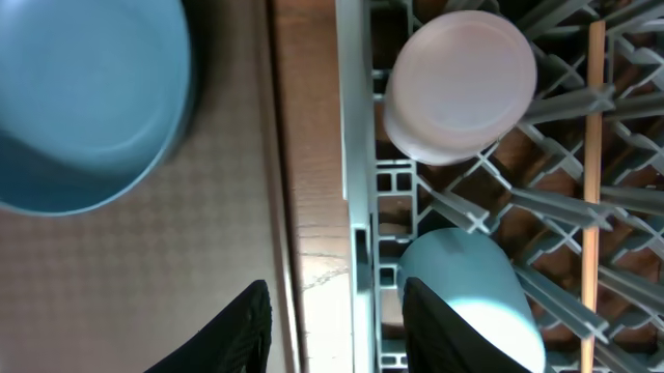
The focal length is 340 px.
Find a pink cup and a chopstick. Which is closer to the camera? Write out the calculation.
Pink cup: at (463, 88), depth ≈ 13.9 cm
Chopstick: at (595, 155), depth ≈ 20.9 cm
Compare the depths: 13.9 < 20.9
Closer to the camera: pink cup
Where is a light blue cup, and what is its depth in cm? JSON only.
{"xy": [472, 290], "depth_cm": 16.3}
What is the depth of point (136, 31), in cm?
24.9
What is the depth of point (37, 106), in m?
0.261
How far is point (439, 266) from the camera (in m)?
0.190
